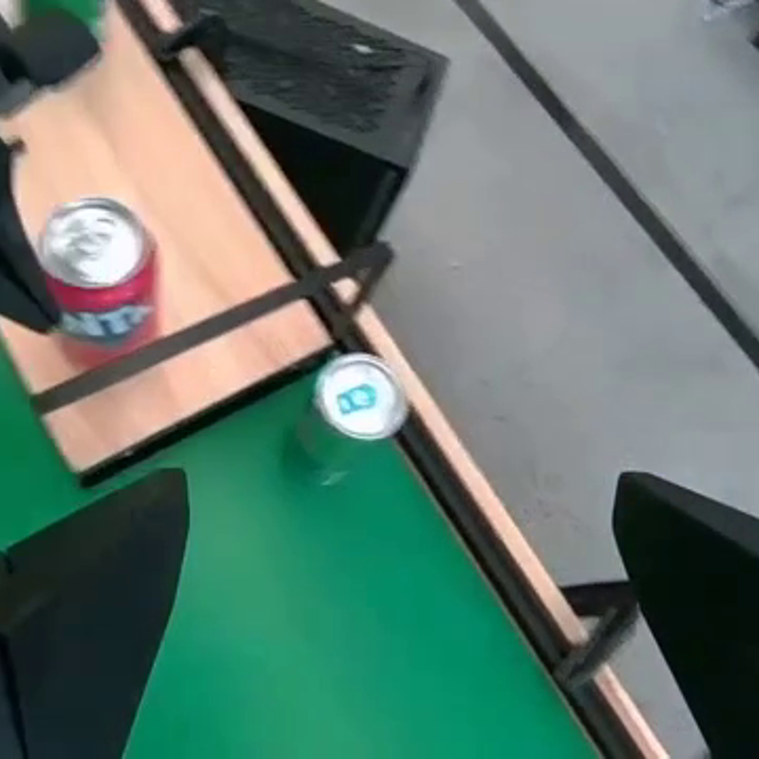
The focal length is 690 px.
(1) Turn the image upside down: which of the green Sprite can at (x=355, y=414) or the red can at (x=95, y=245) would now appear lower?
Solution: the red can
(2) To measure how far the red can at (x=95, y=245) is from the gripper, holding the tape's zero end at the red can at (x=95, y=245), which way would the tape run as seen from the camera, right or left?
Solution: right
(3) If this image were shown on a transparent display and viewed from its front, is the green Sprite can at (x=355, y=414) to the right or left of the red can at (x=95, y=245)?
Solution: right
